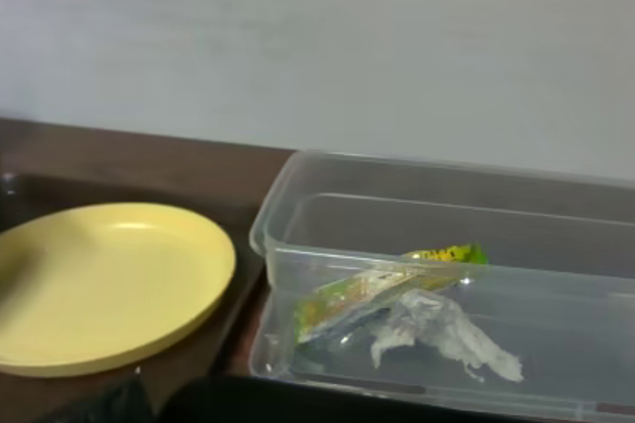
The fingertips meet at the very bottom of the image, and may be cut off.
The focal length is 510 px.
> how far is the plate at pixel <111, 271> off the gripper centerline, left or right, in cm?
20.9 centimeters to the left
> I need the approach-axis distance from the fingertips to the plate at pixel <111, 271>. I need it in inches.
about 10.0 inches
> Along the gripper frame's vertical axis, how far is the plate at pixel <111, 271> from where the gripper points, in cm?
11.1 centimeters down
